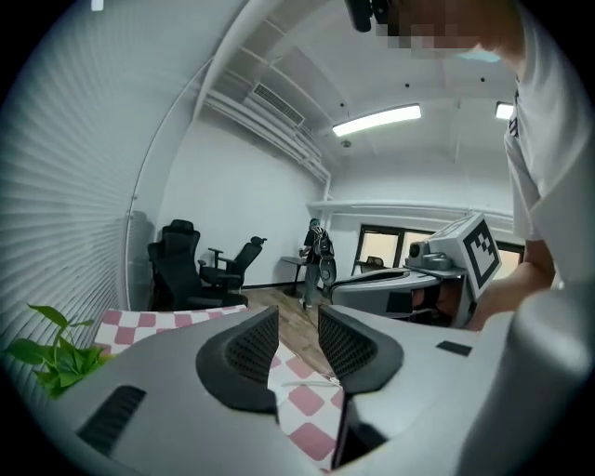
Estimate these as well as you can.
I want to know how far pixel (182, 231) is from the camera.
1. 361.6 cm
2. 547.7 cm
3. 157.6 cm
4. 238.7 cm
3
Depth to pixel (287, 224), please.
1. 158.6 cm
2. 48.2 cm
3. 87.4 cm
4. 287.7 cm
4
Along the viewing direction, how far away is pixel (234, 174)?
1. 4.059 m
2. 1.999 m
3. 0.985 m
2
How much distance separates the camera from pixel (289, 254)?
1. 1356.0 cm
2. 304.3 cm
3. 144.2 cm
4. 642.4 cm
2
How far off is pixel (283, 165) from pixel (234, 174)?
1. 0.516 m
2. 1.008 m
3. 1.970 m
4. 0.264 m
2
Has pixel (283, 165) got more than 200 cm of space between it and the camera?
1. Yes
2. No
1
